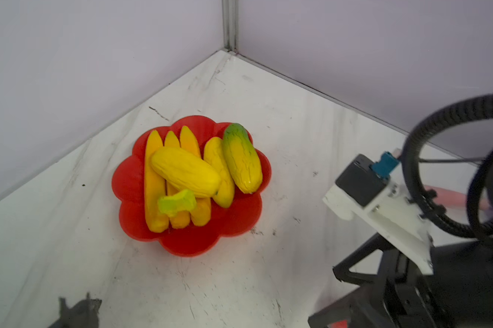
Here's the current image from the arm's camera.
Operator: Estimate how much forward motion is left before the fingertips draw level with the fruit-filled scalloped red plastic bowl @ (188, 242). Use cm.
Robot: 21.3 cm
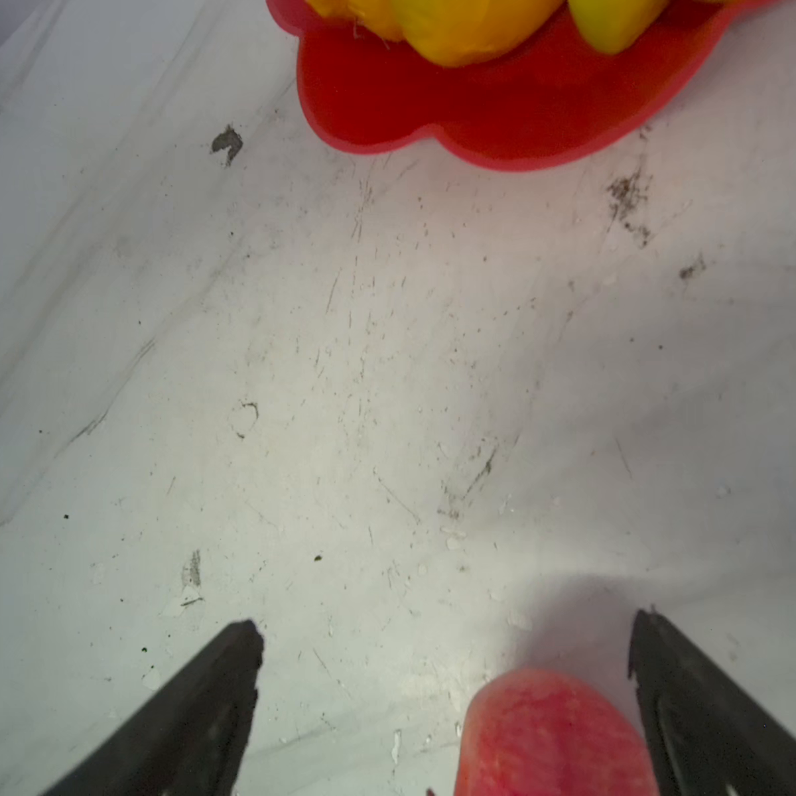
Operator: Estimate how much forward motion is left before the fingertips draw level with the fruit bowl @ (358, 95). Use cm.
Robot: 14.7 cm
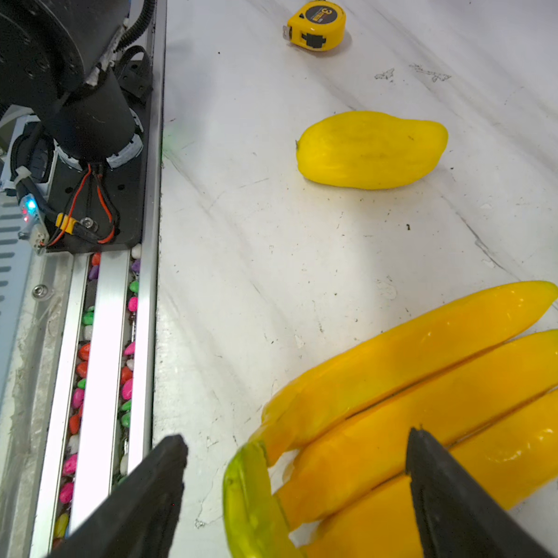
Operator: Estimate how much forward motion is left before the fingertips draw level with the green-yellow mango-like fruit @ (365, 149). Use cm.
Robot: 19.3 cm
